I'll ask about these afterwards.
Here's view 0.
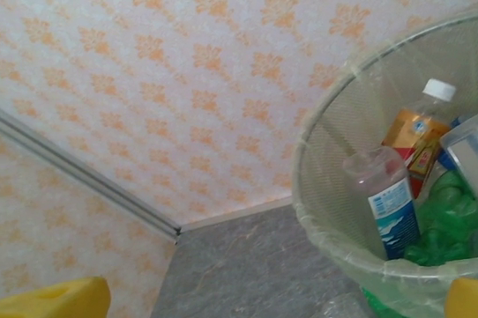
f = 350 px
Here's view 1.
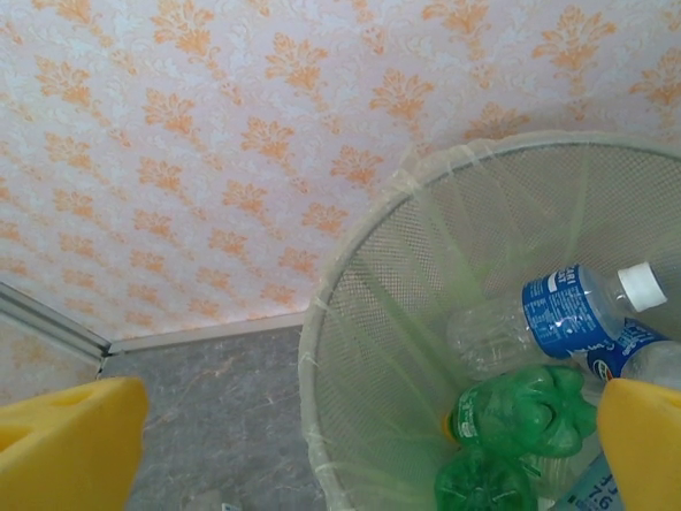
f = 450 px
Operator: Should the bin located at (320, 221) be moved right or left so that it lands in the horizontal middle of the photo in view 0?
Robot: left
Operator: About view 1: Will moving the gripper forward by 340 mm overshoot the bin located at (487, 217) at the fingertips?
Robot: yes
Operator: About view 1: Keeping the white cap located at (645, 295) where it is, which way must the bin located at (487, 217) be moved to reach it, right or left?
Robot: right
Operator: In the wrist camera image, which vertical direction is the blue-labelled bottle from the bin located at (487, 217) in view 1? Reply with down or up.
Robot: down
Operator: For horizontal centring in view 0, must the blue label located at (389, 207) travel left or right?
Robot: left
